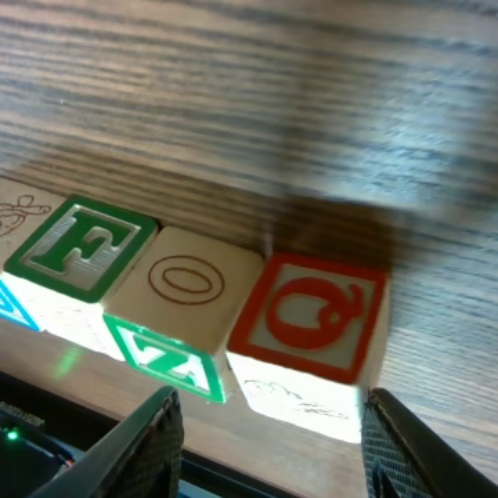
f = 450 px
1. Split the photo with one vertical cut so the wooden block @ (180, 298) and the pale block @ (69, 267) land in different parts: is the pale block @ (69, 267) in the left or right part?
left
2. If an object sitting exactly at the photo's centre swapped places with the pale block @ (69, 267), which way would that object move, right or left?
left
